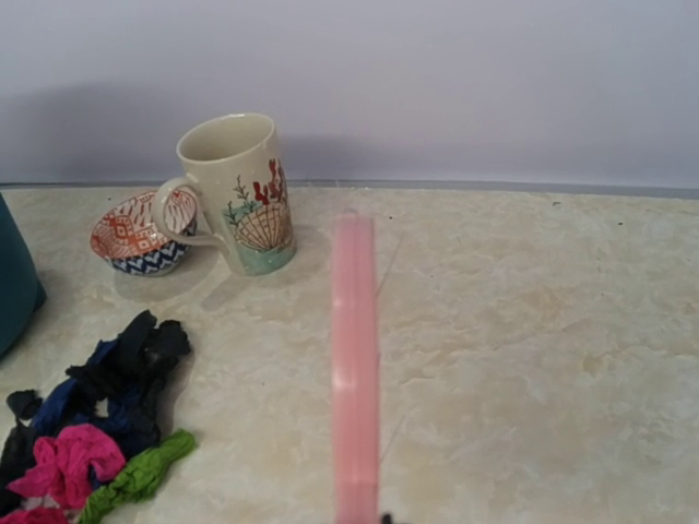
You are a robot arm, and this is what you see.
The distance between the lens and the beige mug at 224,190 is 47.8 cm.
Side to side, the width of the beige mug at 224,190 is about 12.5 cm.
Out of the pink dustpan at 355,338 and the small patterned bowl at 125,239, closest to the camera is the pink dustpan.
